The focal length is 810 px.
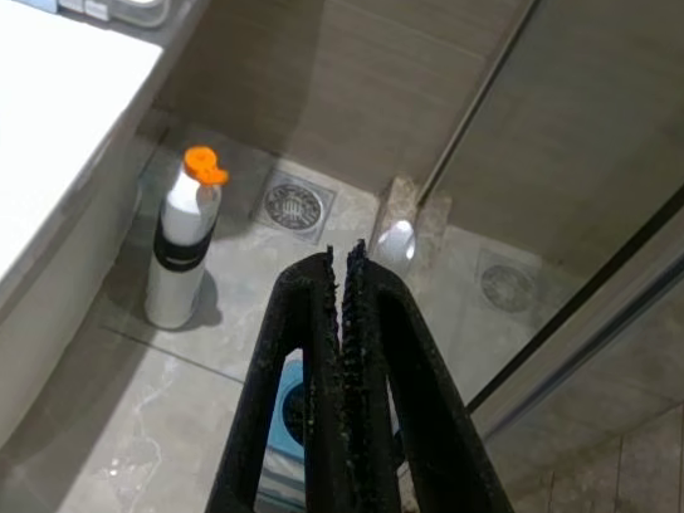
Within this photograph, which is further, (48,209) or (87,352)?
(87,352)

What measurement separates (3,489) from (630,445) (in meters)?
0.764

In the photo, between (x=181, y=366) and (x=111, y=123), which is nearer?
(x=111, y=123)

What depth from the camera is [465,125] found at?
3.365 ft

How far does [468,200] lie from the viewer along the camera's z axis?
1.140 metres

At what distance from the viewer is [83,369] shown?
91.3 centimetres

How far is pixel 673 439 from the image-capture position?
1.081 meters

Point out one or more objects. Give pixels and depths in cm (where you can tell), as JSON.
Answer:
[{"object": "blue holder", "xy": [289, 421]}, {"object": "orange cap", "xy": [203, 165], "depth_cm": 79.2}]

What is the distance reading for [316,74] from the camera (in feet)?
3.473

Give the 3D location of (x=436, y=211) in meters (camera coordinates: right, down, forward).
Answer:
(0.127, -0.060, 1.151)

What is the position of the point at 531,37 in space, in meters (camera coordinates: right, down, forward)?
(0.201, -0.237, 0.925)

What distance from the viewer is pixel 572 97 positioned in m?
0.980

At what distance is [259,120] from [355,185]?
16.9 cm

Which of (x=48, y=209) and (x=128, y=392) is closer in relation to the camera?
(x=48, y=209)

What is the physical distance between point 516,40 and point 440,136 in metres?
0.200

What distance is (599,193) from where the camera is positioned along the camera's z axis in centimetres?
108.0

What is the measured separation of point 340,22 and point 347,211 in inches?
11.02

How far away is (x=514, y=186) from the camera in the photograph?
110.6 centimetres
